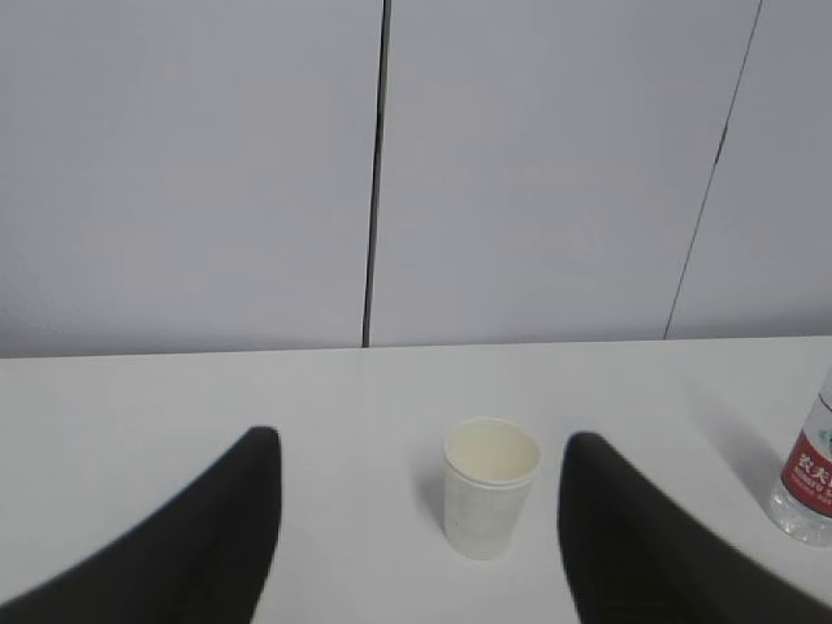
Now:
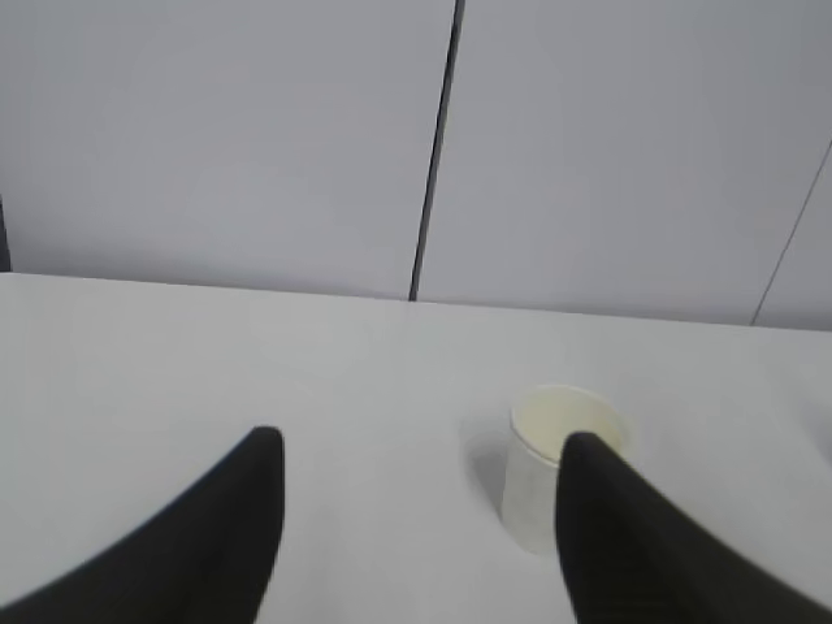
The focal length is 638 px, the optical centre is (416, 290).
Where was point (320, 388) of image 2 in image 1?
[287, 436]
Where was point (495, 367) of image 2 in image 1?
[439, 400]
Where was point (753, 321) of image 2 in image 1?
[665, 334]
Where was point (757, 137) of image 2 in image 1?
[643, 182]
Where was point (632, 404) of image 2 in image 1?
[556, 422]
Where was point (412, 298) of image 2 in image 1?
[365, 344]
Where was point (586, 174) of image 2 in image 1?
[504, 225]
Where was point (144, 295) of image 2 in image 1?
[124, 367]
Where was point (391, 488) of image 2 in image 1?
[353, 517]
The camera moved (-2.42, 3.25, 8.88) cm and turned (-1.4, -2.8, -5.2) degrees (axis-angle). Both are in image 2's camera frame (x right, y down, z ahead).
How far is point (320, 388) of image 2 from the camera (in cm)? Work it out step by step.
In image 1: (287, 436)
Lens distortion: small
Without the rotation = (287, 436) rotated by (1.4, 2.8, 5.2) degrees = (308, 408)
Shift in y = 408 - 388 = 20 px
Pixels from centre = 408 - 290 = 118 px
Depth = (focal length * move down - pixels from centre * move ahead) / shift = (638 * 3.25 - 118 * 8.88) / 20 = (2073.5 - 1047.84) / 20 = 1025.66 / 20 = 51.3 cm
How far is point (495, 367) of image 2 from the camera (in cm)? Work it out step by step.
In image 1: (439, 400)
Lens distortion: small
Without the rotation = (439, 400) rotated by (1.4, 2.8, 5.2) degrees = (461, 387)
Shift in x = 461 - 495 = -34 px
Pixels from centre = 461 - 416 = 45 px
Depth = (focal length * move right - pixels from centre * move ahead) / shift = (638 * (-2.42) - 45 * 8.88) / (-34) = (-1543.96 - 399.6) / (-34) = -1943.56 / (-34) = 57.2 cm
